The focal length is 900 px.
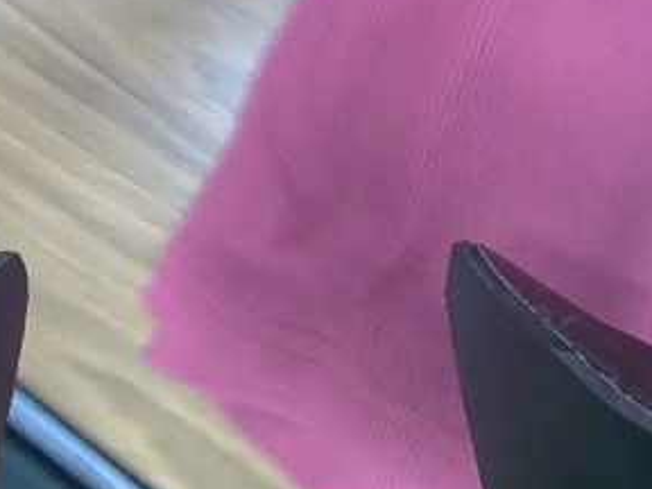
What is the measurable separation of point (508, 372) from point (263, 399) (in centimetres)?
12.6

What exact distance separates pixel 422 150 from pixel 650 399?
4.92 inches

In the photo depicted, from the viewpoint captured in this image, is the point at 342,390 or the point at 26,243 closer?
the point at 342,390

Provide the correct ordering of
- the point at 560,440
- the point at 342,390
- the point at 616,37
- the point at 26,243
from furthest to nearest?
the point at 26,243 > the point at 342,390 > the point at 616,37 > the point at 560,440

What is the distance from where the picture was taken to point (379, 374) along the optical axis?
22.4cm

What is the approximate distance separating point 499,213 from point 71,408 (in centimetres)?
13.5

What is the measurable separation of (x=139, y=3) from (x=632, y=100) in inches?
4.69

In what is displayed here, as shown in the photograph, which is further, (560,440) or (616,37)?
(616,37)

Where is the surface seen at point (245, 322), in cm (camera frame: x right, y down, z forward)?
(-2.1, 2.0, 23.3)

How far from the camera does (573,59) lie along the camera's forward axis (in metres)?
0.191

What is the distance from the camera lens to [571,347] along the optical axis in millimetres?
101

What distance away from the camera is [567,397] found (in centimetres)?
9.6

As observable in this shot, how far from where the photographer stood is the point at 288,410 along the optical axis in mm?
235

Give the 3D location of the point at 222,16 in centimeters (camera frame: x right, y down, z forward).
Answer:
(-2.5, -5.5, 21.3)

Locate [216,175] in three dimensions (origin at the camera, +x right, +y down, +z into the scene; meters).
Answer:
(-0.028, -0.018, 0.225)

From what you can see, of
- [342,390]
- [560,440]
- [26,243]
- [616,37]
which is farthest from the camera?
[26,243]

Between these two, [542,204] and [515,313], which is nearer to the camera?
[515,313]

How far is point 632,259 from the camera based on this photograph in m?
0.197

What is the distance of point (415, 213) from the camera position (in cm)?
21.0

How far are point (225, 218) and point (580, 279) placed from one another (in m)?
0.086

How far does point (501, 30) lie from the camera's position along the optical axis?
0.194 m

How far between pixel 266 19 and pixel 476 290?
102 millimetres

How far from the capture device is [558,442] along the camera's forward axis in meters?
0.100
